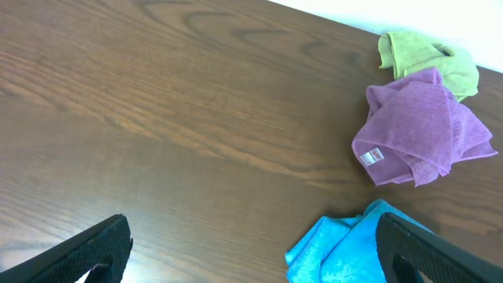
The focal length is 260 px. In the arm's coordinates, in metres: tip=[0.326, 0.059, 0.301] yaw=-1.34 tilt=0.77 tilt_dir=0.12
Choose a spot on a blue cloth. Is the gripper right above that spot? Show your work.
Blue cloth: pixel (332, 256)
Going straight down, the gripper lands at: (227, 231)
Offset right in the image ≈ 0.145 m
Offset up in the image ≈ -0.032 m
Image right, in the arm's axes = (cos(yaw), sin(yaw)) = (cos(-1.34), sin(-1.34)) = (0.229, -0.973)
Image up, in the arm's axes = (-sin(yaw), cos(yaw)) = (0.973, 0.229)
Move = offset right × image right + offset up × image up = 0.145 × (0.229, -0.973) + (-0.032) × (0.973, 0.229) = (0.002, -0.148) m
New position = tip + move = (0.326, 0.059) + (0.002, -0.148) = (0.328, -0.089) m
Distance to move = √(0.002² + (-0.148)²) = 0.148 m
Lined up (within 0.02 m)? 0.148 ≥ 0.02, so no
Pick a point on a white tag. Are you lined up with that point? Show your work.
White tag: pixel (372, 156)
Going straight down, the gripper lands at: (227, 231)
Offset right in the image ≈ 0.236 m
Offset up in the image ≈ 0.119 m
Image right, in the arm's axes = (cos(yaw), sin(yaw)) = (cos(-1.34), sin(-1.34)) = (0.229, -0.973)
Image up, in the arm's axes = (-sin(yaw), cos(yaw)) = (0.973, 0.229)
Move = offset right × image right + offset up × image up = 0.236 × (0.229, -0.973) + 0.119 × (0.973, 0.229) = (0.170, -0.202) m
New position = tip + move = (0.326, 0.059) + (0.170, -0.202) = (0.496, -0.143) m
Distance to move = √(0.170² + (-0.202)²) = 0.264 m
Lined up (within 0.02 m)? 0.264 ≥ 0.02, so no
